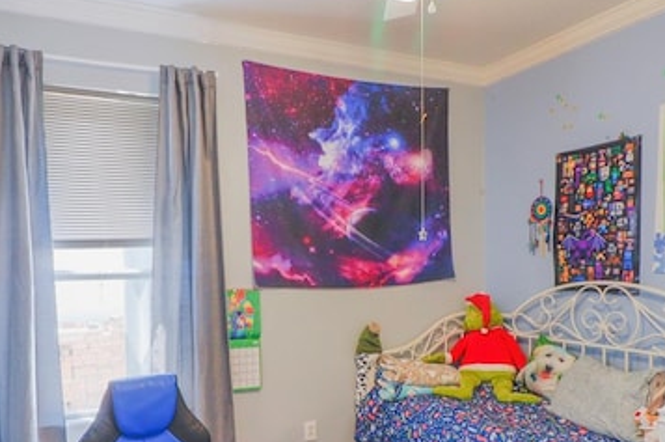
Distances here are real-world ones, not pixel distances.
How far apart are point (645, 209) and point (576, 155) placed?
1.66 feet

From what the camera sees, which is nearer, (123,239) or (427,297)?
(123,239)

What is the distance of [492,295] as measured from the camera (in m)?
3.57

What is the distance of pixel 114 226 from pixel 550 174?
241cm

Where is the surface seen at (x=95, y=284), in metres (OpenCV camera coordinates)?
(-1.19, 0.33, 2.69)

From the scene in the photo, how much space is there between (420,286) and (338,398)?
2.84ft

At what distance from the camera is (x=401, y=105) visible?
11.2 ft

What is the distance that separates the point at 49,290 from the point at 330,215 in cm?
150

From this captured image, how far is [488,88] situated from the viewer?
3.69m

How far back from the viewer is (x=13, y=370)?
7.51ft

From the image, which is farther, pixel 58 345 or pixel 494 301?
pixel 494 301

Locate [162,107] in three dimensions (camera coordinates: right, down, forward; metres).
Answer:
(-0.84, -0.55, 2.74)

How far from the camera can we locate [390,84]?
11.1ft

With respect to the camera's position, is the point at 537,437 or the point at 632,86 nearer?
the point at 537,437

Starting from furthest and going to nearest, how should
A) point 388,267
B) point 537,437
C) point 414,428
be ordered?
point 388,267 > point 414,428 > point 537,437

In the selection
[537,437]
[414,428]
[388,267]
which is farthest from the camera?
[388,267]

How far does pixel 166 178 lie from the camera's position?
2.72 meters

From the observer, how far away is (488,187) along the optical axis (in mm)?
3642

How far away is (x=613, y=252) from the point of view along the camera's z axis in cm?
280

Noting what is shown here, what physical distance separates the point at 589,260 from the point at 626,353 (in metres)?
0.53

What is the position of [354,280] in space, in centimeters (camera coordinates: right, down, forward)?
(13, 36, 318)

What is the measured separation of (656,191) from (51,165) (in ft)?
9.40

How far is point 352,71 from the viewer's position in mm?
3296
